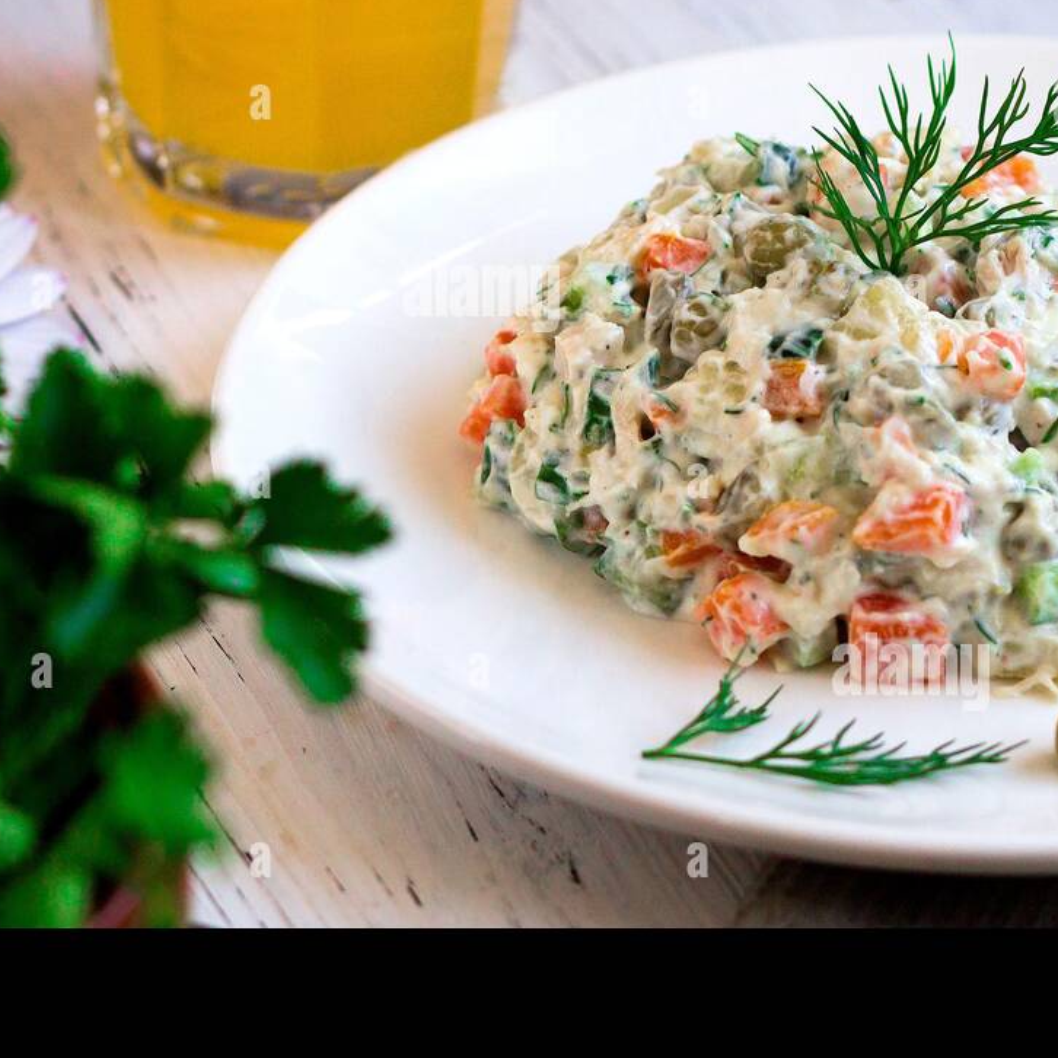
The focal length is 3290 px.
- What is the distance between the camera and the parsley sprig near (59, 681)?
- Depth: 33.7 cm.
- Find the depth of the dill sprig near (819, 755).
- Looks like 39.8 cm.
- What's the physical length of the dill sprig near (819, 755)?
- It measures roughly 4.4 cm.
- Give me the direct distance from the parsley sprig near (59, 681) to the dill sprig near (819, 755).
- Best guess: 10.5 cm.
